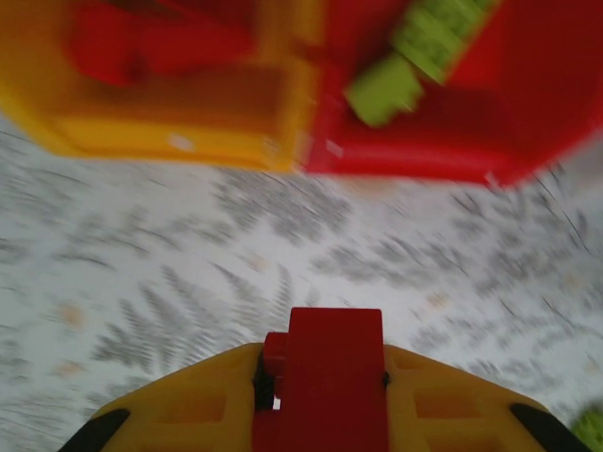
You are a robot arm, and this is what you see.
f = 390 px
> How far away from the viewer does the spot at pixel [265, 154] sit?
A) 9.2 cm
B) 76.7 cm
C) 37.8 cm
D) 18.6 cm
D
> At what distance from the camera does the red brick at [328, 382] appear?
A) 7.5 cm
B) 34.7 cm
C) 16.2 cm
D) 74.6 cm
A
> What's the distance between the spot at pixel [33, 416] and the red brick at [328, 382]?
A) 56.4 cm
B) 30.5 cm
B
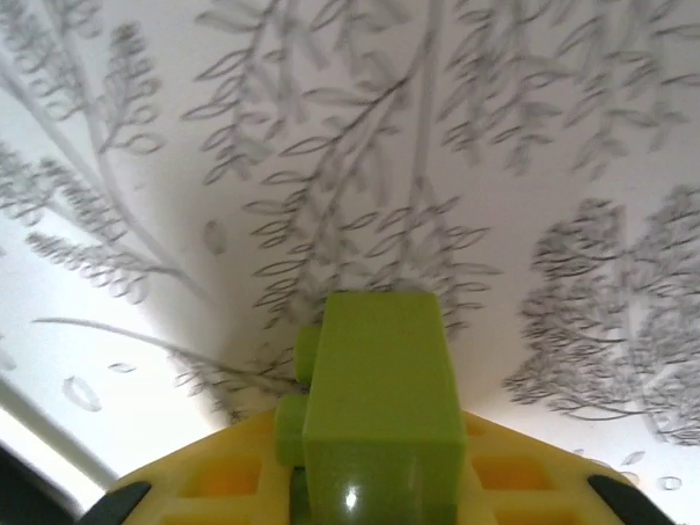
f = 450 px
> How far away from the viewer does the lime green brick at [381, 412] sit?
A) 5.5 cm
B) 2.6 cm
A
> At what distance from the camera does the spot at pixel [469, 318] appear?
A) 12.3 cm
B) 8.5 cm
B
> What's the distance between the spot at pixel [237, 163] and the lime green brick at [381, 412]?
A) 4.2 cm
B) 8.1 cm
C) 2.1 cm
A
